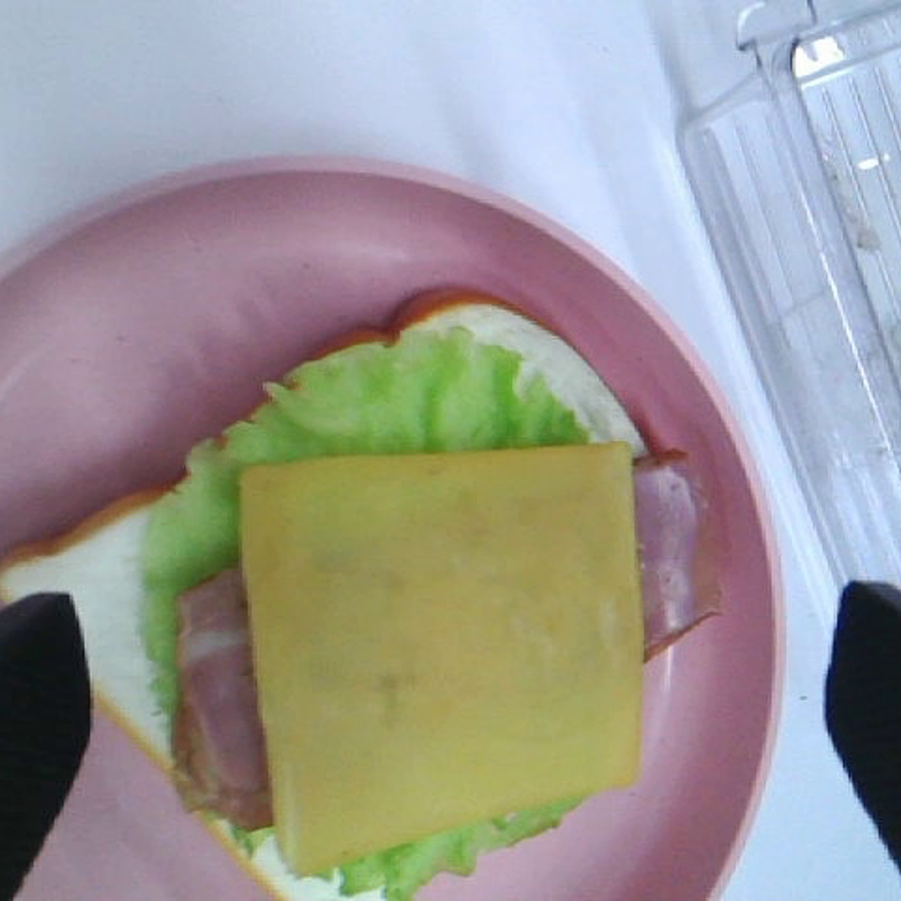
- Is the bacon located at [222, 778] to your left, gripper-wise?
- yes
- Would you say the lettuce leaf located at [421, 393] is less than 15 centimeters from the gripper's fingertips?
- yes
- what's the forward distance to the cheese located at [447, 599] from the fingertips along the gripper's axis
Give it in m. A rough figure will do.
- approximately 0.06 meters
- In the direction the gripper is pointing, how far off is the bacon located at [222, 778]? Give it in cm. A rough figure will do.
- approximately 4 centimeters
